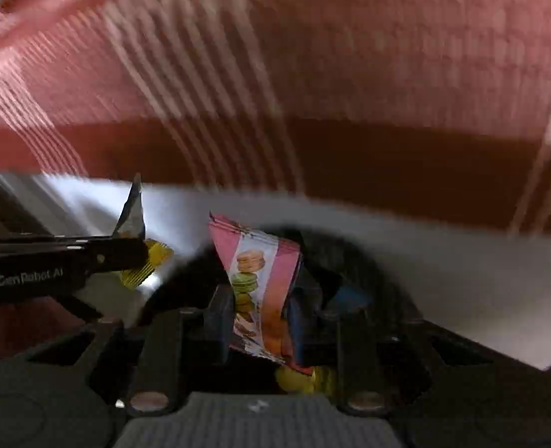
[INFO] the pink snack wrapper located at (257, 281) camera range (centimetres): 14.2
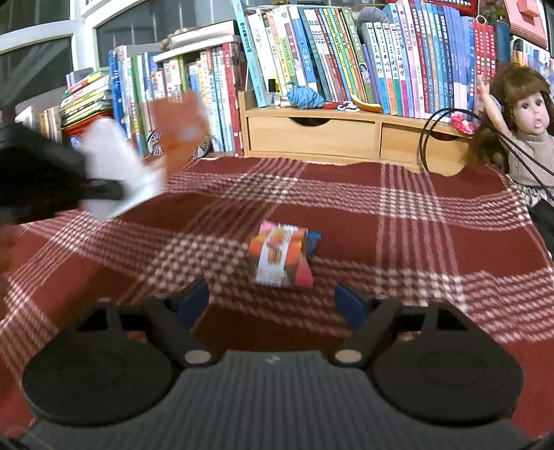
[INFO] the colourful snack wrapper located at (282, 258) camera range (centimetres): 18.6
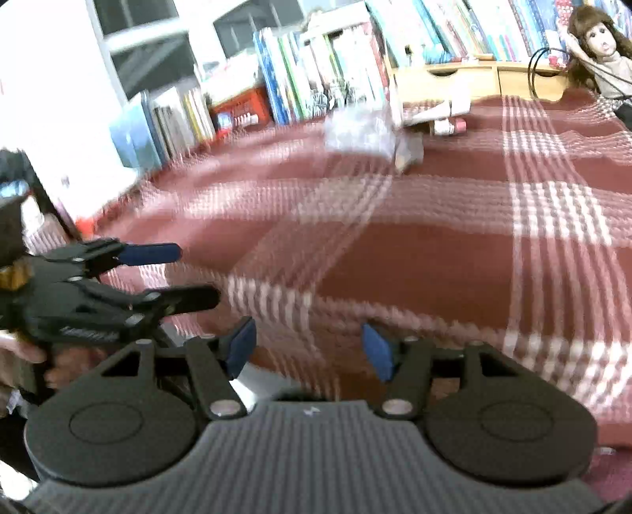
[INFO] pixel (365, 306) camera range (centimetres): 16.9
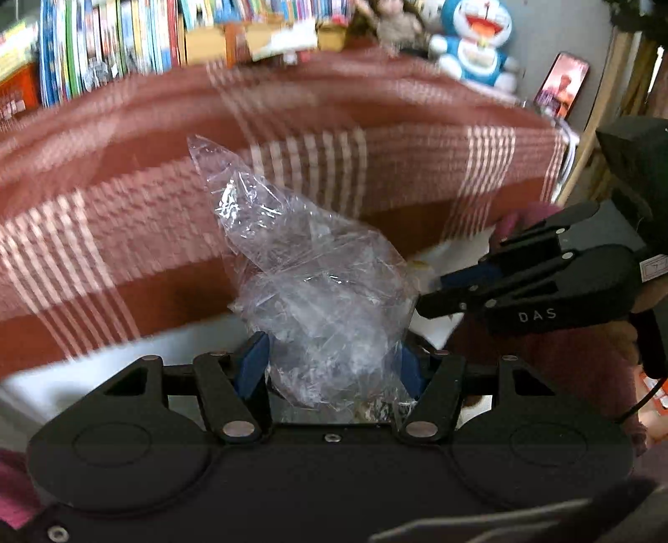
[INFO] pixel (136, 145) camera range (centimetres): 20.7
